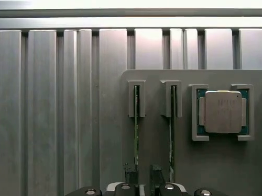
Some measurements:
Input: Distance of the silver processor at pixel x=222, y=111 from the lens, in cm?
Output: Roughly 20.8 centimetres.
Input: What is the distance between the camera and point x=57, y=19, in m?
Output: Roughly 0.230 metres.
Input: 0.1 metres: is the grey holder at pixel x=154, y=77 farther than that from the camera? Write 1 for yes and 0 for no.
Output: 1
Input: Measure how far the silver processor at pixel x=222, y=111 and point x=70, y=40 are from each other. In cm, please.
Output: Roughly 18.0 centimetres.
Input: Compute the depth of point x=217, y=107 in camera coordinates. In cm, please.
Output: Roughly 20.8 centimetres.
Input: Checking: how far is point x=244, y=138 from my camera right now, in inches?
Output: Roughly 8.3 inches.
